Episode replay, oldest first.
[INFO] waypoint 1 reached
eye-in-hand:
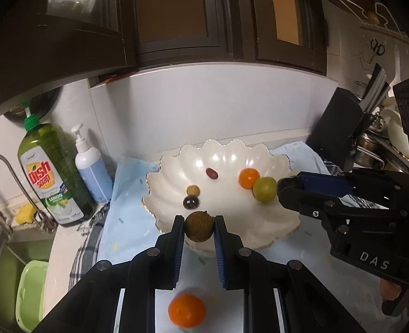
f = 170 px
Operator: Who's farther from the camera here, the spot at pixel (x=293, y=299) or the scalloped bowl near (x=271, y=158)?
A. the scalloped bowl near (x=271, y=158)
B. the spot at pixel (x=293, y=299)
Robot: A. the scalloped bowl near (x=271, y=158)
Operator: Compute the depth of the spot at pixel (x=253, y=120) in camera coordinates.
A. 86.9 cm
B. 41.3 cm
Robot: B. 41.3 cm
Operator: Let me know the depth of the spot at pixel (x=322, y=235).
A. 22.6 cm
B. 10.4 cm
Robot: A. 22.6 cm
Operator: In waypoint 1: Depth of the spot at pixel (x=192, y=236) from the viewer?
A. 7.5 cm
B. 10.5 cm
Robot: B. 10.5 cm
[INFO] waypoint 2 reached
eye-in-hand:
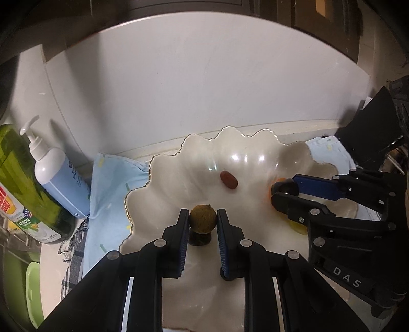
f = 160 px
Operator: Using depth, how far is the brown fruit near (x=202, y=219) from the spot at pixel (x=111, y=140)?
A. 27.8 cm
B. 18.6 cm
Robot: B. 18.6 cm
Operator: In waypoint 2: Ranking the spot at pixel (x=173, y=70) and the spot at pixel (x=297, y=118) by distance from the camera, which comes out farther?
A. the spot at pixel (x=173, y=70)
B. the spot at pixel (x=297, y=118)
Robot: B. the spot at pixel (x=297, y=118)
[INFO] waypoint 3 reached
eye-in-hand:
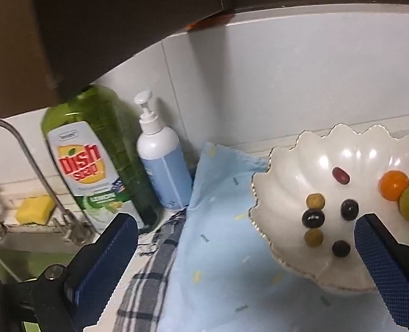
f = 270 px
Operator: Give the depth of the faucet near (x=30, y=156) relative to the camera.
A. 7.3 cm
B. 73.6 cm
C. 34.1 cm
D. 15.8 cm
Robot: C. 34.1 cm
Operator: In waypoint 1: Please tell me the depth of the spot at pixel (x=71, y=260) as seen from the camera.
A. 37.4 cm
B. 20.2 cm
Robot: B. 20.2 cm
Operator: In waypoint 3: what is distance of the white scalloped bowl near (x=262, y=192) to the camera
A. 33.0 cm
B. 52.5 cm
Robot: A. 33.0 cm
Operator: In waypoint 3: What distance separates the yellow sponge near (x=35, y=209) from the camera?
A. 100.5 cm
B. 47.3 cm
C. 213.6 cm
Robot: B. 47.3 cm
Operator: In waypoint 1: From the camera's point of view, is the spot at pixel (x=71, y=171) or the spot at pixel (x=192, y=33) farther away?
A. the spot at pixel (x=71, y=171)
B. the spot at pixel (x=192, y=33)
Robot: B. the spot at pixel (x=192, y=33)
